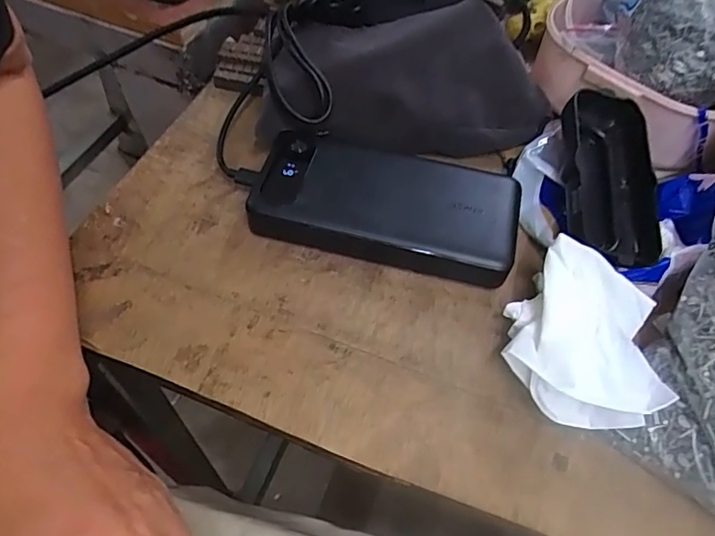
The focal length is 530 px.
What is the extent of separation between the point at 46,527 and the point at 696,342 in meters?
0.289

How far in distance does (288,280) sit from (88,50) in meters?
0.416

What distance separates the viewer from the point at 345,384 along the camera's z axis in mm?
274

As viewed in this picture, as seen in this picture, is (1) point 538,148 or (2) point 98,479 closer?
(2) point 98,479

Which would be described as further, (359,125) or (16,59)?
(359,125)

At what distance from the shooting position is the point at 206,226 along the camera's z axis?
1.063ft

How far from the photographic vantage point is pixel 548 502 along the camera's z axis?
0.818 feet

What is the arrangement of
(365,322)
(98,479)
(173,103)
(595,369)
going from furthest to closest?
(173,103), (365,322), (595,369), (98,479)

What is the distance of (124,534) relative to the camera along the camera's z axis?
212mm

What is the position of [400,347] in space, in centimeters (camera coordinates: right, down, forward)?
(2.3, 4.3, 28.8)

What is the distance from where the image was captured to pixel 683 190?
31.3 cm

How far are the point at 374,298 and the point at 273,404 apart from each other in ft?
0.262

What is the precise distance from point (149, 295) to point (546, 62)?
12.10 inches

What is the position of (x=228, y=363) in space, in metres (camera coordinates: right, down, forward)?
(-0.067, 0.049, 0.276)

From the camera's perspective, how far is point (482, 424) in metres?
0.267

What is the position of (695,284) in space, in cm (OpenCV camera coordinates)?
(17.1, 0.8, 27.0)

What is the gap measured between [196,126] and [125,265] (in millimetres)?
117

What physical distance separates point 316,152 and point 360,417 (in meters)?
0.166

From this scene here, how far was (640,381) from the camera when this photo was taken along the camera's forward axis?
0.252 metres

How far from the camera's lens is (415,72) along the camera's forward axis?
336mm

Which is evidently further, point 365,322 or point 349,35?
point 349,35

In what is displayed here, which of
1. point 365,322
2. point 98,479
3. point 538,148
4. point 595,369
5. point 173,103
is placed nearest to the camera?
point 98,479

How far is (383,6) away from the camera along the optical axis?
0.363m
